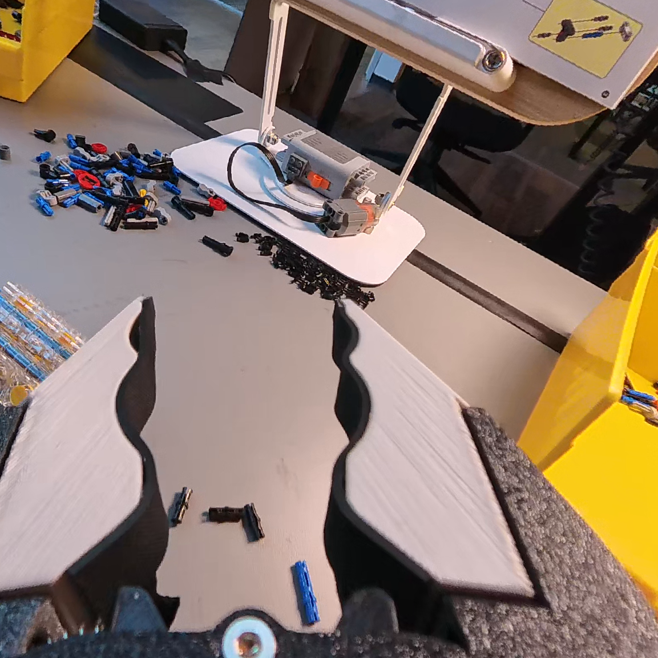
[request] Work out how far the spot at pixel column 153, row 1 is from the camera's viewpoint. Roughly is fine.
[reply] 326 cm
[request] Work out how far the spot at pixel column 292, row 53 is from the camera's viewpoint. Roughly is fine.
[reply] 253 cm
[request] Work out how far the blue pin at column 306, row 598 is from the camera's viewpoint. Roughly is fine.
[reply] 19 cm
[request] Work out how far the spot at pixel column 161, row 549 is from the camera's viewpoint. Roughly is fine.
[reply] 8 cm
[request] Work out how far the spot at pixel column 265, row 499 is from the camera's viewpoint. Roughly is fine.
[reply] 21 cm
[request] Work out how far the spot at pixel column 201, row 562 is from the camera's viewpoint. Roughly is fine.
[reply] 18 cm
